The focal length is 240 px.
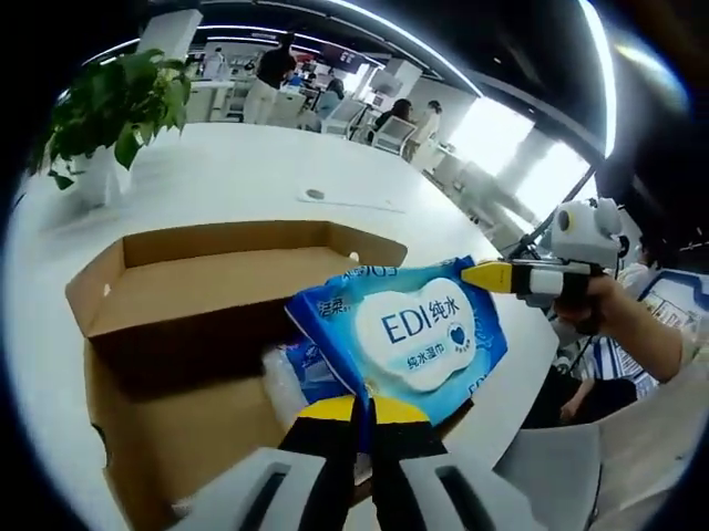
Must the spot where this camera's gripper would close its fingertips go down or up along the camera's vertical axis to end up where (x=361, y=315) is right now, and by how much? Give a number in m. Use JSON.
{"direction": "up", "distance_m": 0.035}

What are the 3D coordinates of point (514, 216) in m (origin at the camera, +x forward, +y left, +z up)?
(2.027, -1.579, 0.779)

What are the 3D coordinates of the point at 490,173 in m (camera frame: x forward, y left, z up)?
(3.684, -2.432, 2.280)

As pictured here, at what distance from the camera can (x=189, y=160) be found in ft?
1.216

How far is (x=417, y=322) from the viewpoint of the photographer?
15.0 cm

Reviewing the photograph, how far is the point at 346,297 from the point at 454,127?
18.268ft

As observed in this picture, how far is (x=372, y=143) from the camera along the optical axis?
2528 mm

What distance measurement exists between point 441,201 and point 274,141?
26.05 inches

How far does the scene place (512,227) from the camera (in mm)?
1815

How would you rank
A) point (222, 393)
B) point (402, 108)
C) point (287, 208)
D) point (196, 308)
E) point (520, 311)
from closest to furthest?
point (196, 308)
point (222, 393)
point (287, 208)
point (520, 311)
point (402, 108)

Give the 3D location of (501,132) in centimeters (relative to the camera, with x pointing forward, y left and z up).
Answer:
(331.6, -273.2, 318.1)

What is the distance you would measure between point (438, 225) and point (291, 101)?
2646 mm

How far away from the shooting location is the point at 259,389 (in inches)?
7.63

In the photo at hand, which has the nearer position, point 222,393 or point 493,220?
point 222,393

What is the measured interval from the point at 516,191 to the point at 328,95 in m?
3.567

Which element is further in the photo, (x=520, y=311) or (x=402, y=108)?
(x=402, y=108)

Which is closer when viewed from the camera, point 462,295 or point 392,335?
point 392,335

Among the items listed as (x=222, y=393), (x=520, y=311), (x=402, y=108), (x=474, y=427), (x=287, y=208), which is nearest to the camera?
(x=222, y=393)

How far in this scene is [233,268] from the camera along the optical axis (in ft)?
0.713

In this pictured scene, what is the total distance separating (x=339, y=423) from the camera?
0.251 ft

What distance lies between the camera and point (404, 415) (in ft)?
0.272

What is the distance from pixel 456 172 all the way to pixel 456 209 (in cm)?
376.7

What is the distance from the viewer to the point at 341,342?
4.71 inches

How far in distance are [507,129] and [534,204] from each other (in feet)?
5.485

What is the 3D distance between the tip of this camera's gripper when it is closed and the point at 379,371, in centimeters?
1.1

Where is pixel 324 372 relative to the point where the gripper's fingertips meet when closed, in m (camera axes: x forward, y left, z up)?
(0.056, 0.032, -0.017)

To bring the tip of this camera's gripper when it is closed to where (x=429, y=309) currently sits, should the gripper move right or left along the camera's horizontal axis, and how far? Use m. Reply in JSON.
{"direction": "right", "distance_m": 0.047}
